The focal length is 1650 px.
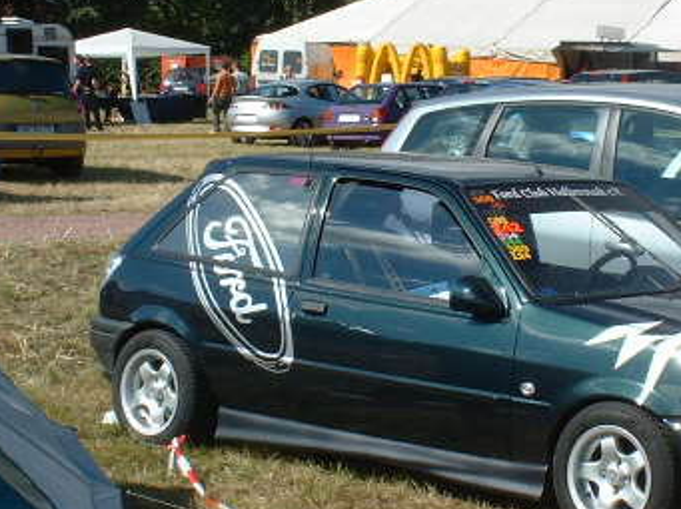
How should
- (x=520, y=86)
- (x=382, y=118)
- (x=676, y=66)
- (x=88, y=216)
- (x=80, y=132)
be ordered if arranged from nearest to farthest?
(x=520, y=86) < (x=88, y=216) < (x=80, y=132) < (x=382, y=118) < (x=676, y=66)

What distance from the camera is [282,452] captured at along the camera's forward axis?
7897 millimetres

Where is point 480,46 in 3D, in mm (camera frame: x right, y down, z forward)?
(3470, -5152, 40874)

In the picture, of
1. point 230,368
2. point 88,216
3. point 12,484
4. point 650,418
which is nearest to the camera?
point 12,484

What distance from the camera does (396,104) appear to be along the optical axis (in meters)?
30.8

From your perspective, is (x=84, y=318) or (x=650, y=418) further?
(x=84, y=318)

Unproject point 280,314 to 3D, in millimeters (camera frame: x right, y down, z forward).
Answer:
(-271, 272, 7474)

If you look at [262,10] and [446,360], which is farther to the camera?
[262,10]

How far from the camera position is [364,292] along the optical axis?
7.27 m

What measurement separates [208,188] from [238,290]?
712 mm

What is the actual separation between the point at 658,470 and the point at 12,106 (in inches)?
626

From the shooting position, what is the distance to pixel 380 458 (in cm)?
715

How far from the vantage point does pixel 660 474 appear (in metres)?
6.18

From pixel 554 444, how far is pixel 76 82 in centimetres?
3269

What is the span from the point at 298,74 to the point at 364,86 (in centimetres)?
1143

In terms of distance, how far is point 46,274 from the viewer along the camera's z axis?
12.9m

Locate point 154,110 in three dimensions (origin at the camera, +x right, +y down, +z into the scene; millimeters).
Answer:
(-4813, -3728, 43006)

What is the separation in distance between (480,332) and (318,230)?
1111 millimetres

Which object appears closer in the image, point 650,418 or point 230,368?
point 650,418

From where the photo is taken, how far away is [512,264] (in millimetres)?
6898

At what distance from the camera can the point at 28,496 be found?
514cm

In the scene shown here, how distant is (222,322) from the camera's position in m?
7.71

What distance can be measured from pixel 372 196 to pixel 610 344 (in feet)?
4.94
